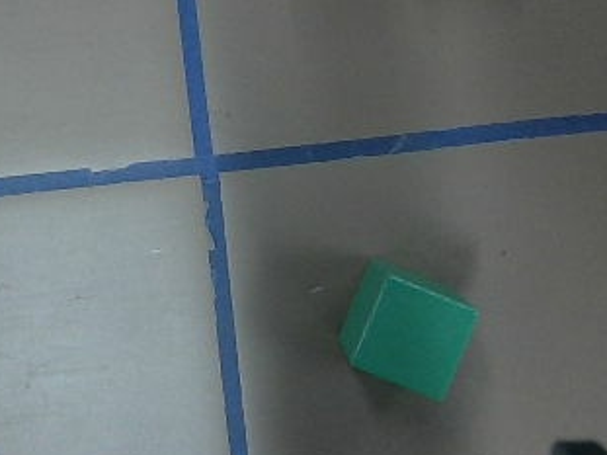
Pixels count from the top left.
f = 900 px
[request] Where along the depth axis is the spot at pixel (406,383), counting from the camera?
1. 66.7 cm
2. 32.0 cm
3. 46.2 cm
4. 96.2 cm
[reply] 3
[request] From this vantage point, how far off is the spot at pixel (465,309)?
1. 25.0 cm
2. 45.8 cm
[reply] 2
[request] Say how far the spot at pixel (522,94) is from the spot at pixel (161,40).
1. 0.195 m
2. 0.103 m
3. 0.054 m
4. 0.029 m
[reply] 1
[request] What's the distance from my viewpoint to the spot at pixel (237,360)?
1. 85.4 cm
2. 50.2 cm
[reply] 2
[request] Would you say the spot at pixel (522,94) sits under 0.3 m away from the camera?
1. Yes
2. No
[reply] 2
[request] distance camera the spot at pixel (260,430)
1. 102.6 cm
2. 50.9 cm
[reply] 2
